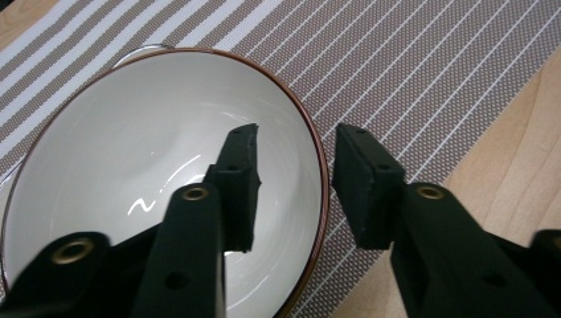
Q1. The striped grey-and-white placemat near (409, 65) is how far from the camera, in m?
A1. 0.176 meters.

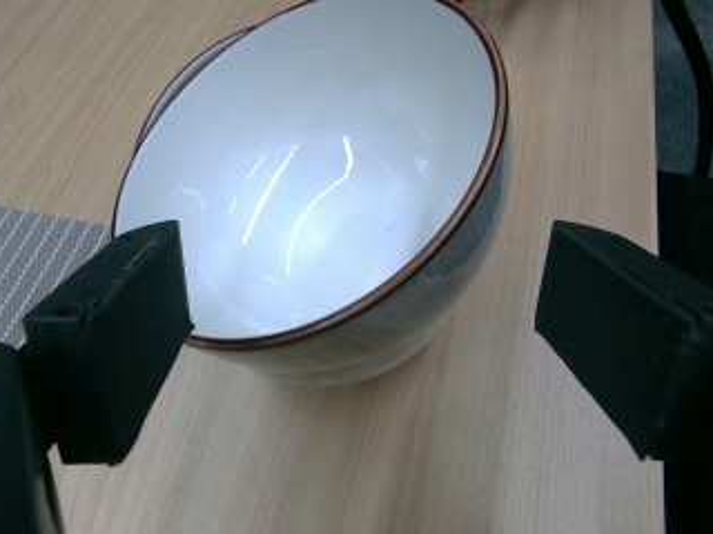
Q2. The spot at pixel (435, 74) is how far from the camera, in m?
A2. 0.174 meters.

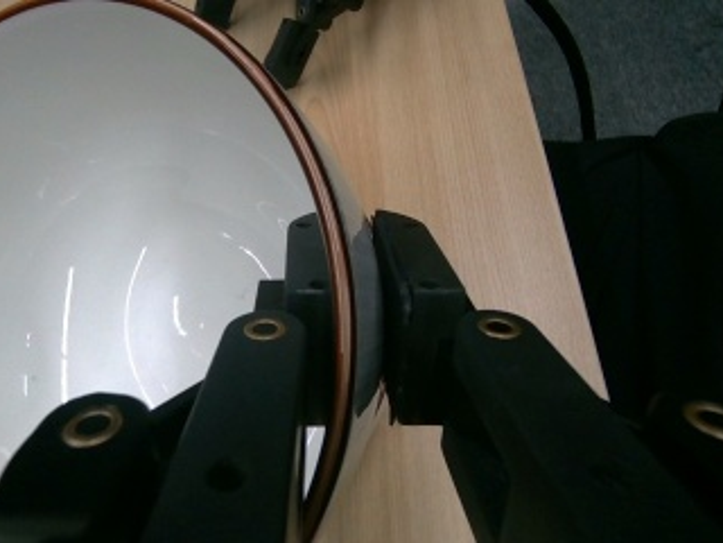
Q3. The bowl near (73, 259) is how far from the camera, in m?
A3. 0.174 meters.

